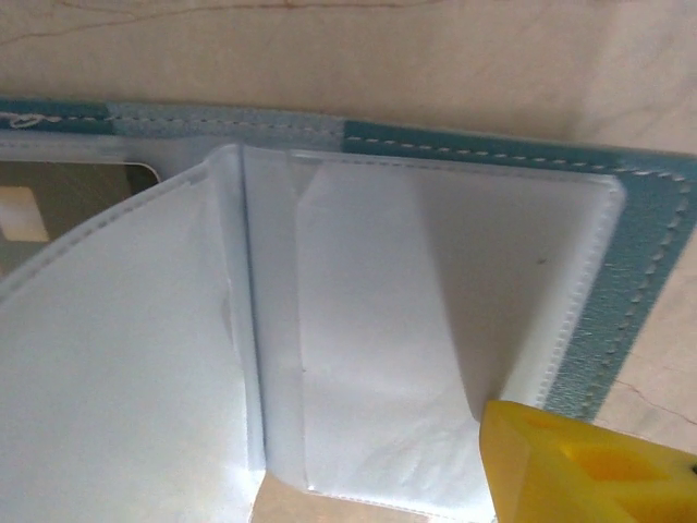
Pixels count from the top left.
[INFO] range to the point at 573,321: 9 centimetres
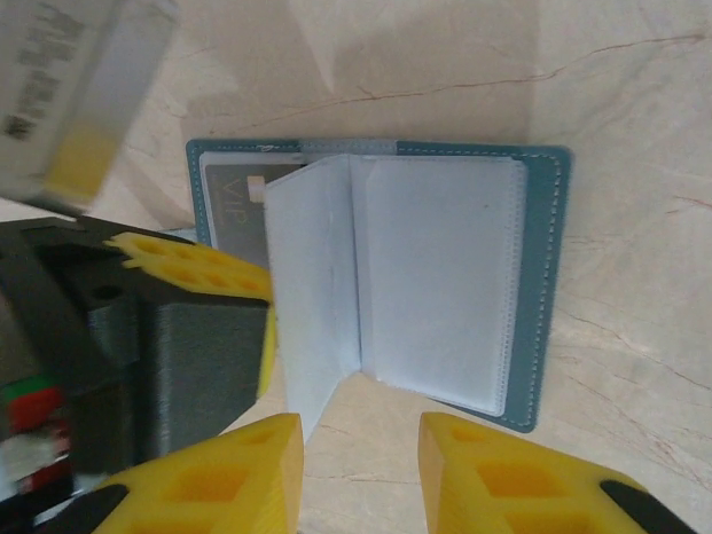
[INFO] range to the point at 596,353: 16 centimetres
